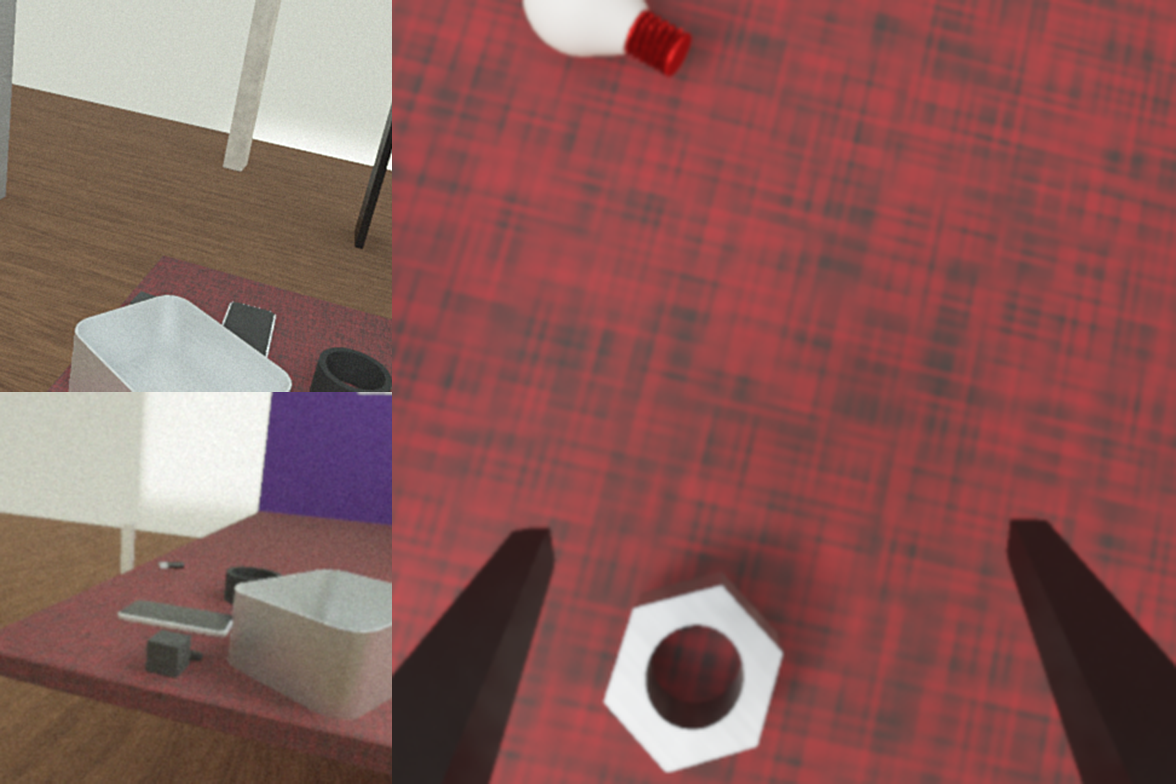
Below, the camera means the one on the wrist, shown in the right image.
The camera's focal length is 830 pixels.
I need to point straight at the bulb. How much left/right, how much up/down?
4.0 cm to the left and 6.7 cm up
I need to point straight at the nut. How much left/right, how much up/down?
2.1 cm to the left and 6.8 cm down
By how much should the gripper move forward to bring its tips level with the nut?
2.4 cm
